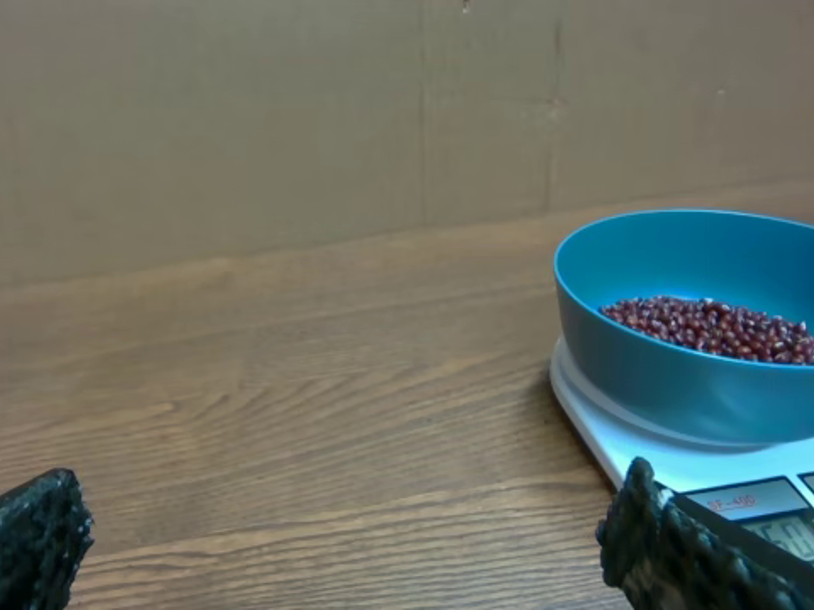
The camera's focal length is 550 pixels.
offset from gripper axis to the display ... 19 centimetres right; 13 centimetres down.
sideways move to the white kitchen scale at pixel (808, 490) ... 22 centimetres right.
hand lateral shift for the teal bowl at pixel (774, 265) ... 25 centimetres right.
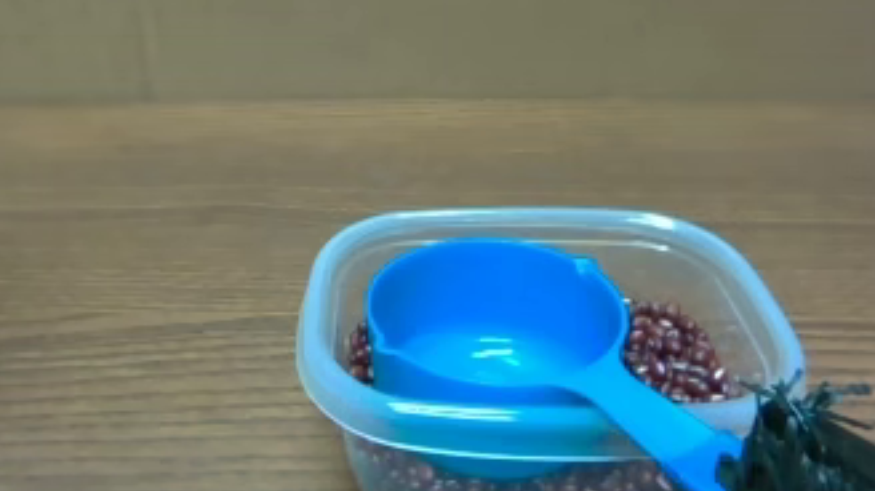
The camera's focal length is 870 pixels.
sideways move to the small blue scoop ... 6 centimetres right.
